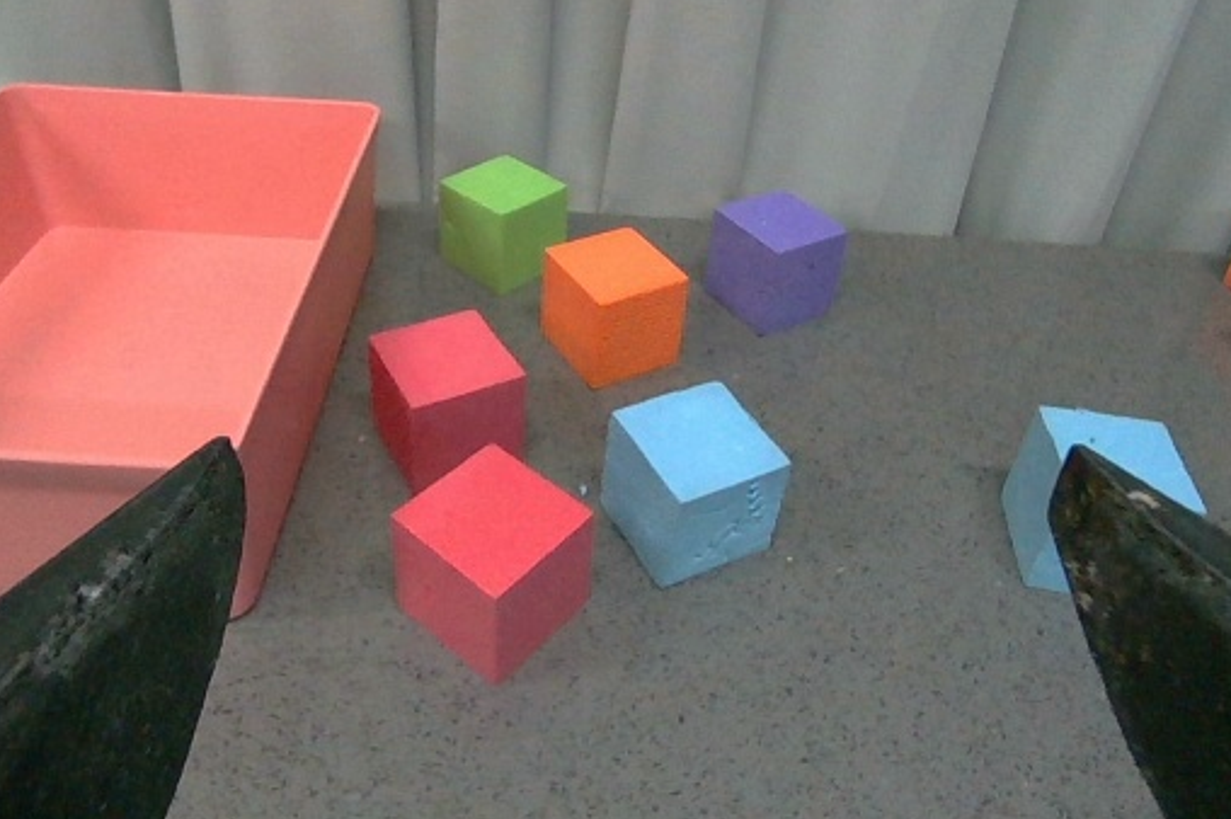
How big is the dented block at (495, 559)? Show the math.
Physical size ≈ 8.0 cm
Endpoints: (427, 491), (561, 625)
Size in pixels = sqrt((561 - 427)^2 + (625 - 491)^2) = 190 px
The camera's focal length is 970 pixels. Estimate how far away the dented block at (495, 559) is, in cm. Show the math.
Distance = focal length * physical size / size in pixels = 970 * 8.0 / 190 = 40.8 cm
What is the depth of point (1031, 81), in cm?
67.3
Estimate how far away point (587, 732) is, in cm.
37.6
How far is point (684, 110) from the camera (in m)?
0.67
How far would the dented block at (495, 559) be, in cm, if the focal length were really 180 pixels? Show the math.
Distance = focal length * physical size / size in pixels = 180 * 8.0 / 190 = 7.6 cm
